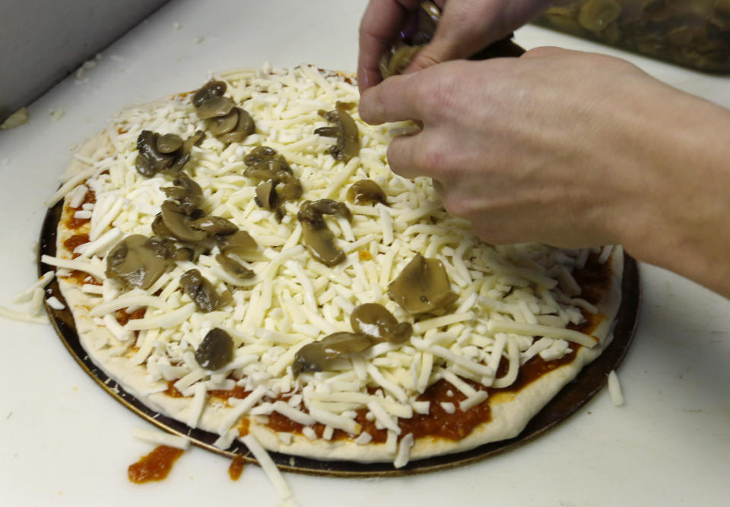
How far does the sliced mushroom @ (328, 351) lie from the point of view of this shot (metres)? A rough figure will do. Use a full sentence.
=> The z-distance from the camera to the sliced mushroom @ (328, 351) is 0.46 m.
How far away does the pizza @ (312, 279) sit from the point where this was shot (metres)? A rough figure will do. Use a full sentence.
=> The pizza @ (312, 279) is at a depth of 0.51 m.
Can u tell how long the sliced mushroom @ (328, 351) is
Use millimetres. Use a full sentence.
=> The true length of the sliced mushroom @ (328, 351), not its pixel size, is 44 mm.
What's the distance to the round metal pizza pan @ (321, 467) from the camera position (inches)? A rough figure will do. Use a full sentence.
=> The round metal pizza pan @ (321, 467) lies at roughly 18 in from the camera.
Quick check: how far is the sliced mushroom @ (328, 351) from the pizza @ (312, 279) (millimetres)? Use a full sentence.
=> The sliced mushroom @ (328, 351) and the pizza @ (312, 279) are 57 mm apart.
